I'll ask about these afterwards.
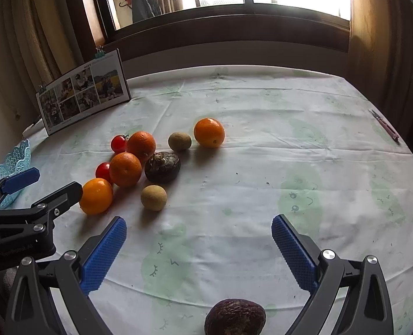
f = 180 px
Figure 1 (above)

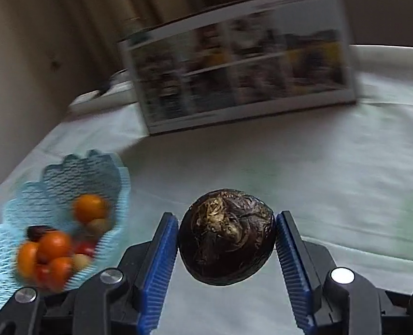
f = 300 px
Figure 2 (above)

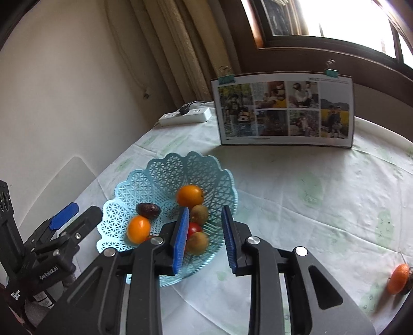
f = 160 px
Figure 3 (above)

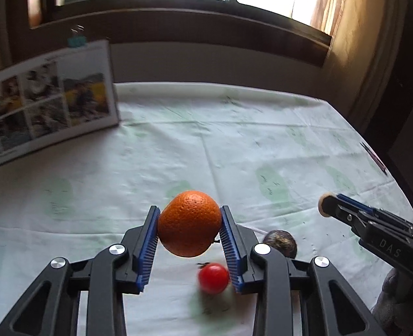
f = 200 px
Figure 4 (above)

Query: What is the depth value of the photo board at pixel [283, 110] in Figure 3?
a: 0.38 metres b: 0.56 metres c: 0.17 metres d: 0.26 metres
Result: d
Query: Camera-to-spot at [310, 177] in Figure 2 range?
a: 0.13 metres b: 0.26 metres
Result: b
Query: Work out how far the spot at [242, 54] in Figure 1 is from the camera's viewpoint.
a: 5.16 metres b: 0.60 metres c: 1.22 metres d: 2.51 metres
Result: b
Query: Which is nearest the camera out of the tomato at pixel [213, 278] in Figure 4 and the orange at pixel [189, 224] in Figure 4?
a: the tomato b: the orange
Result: b
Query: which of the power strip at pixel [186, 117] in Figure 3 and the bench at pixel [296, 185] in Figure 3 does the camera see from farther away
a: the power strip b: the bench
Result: a
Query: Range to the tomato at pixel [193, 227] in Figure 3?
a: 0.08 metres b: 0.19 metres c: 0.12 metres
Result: b
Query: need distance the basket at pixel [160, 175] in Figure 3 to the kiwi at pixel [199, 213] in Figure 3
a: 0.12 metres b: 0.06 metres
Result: a
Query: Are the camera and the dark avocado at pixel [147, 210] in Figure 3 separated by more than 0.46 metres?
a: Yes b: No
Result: b
